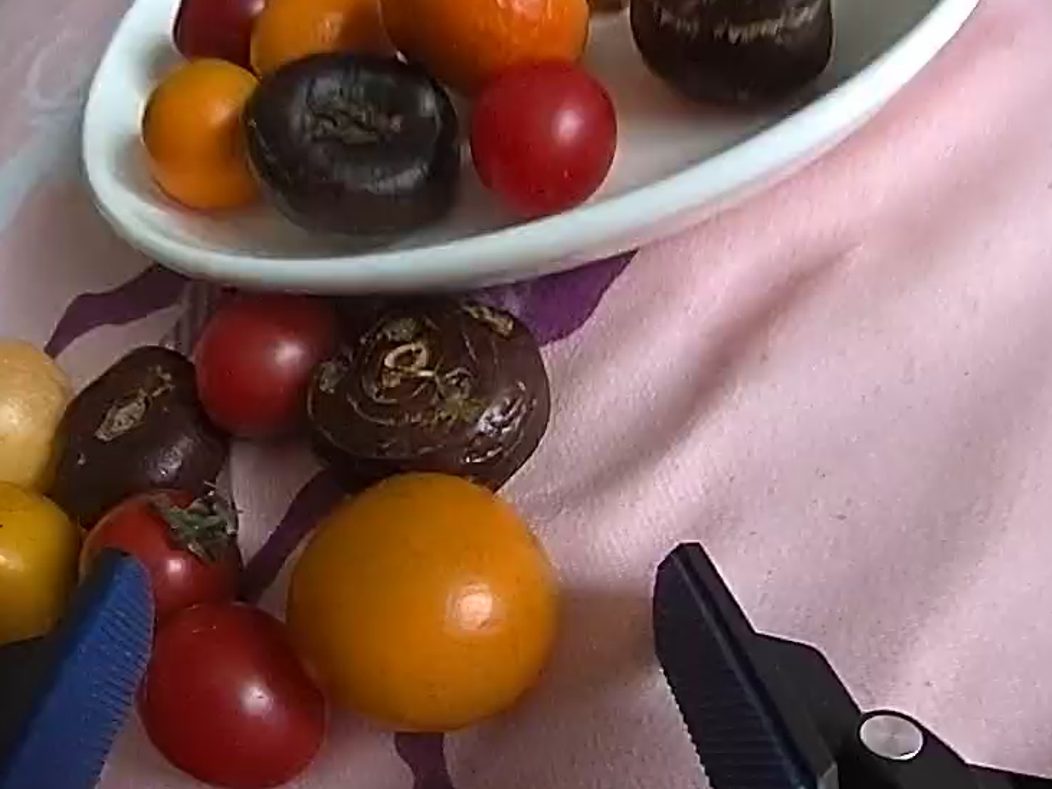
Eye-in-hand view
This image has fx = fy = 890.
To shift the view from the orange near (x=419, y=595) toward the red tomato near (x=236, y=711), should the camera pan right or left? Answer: left
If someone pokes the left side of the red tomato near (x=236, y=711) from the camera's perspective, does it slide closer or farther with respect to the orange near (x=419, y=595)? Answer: closer
